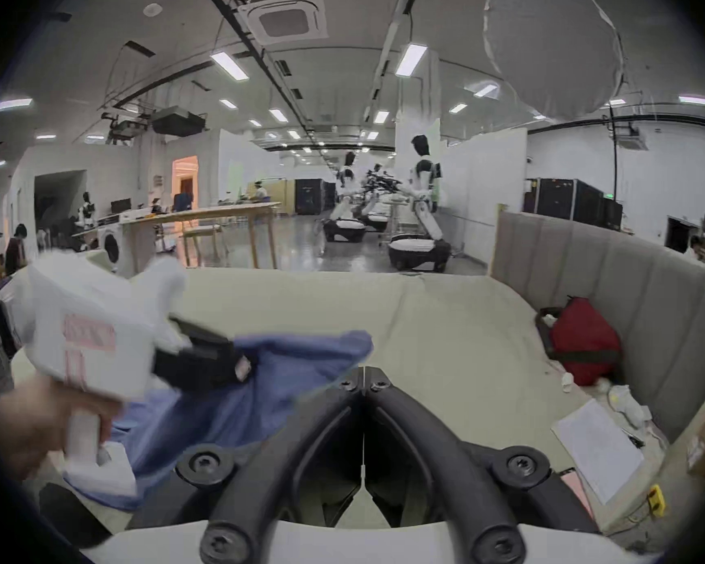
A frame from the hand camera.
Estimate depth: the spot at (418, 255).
235.4 cm

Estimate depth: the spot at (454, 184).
310.8 cm

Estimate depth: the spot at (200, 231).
266.1 cm

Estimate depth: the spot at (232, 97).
545.4 cm

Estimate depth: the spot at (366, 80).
544.6 cm

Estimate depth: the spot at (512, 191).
202.0 cm

